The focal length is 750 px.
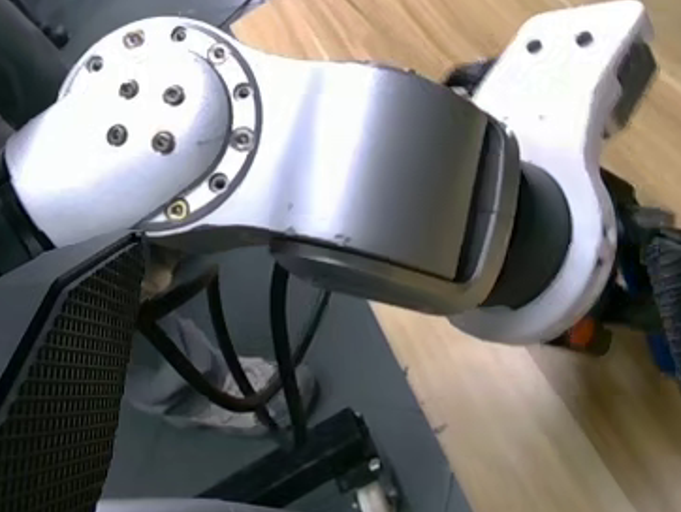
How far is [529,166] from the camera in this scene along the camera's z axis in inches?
8.00

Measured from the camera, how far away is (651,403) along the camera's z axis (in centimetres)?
28.4

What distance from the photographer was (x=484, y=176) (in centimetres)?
17.6

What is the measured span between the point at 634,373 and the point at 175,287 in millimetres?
181

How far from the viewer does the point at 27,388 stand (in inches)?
2.60

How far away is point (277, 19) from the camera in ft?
1.77

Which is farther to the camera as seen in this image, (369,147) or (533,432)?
(533,432)

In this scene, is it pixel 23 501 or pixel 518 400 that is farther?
pixel 518 400

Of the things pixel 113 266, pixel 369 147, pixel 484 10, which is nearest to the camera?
pixel 113 266

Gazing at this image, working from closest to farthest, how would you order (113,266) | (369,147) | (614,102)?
1. (113,266)
2. (369,147)
3. (614,102)

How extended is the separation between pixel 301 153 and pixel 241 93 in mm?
23

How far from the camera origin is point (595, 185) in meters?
0.20

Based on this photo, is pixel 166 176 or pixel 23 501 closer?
pixel 23 501

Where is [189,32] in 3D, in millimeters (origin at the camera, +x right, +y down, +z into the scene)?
(-38, -56, 180)

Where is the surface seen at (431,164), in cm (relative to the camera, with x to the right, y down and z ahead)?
(2.1, -2.1, 16.7)

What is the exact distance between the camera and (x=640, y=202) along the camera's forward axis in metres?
0.33

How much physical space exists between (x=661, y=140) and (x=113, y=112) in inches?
10.49

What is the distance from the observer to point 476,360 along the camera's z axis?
1.062 feet

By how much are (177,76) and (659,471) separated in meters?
0.22

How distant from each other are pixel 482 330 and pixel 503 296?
2.1 cm

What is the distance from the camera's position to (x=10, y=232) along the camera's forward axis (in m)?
0.19

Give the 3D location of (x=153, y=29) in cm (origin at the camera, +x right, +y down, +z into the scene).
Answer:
(-4.7, -5.7, 18.1)

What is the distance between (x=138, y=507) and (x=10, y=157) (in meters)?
0.26
